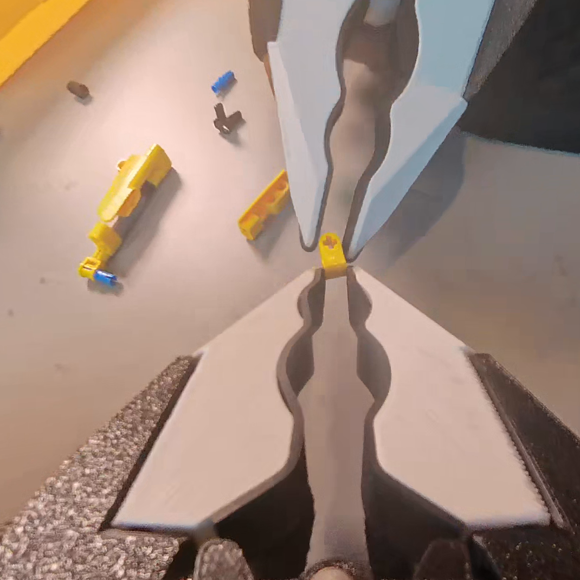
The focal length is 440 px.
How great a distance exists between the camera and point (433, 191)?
200 millimetres

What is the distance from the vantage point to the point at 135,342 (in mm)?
197

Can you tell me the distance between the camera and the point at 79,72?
0.945ft

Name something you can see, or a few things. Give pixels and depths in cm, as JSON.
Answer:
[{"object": "small yellow connector", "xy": [332, 251], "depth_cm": 15.0}, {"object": "grey table", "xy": [556, 304], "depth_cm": 16.3}]

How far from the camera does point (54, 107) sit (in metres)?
0.278

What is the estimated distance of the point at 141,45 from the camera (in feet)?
0.949

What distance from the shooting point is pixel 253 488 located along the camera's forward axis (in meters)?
0.068

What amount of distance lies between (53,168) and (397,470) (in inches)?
9.88

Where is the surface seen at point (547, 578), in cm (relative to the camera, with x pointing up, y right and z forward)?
(-3.8, 3.4, 5.1)

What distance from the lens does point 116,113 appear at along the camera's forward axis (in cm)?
26.6

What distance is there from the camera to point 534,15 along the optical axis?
8.19 inches

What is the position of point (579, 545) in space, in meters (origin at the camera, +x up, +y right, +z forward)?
(-0.036, 0.041, 0.054)
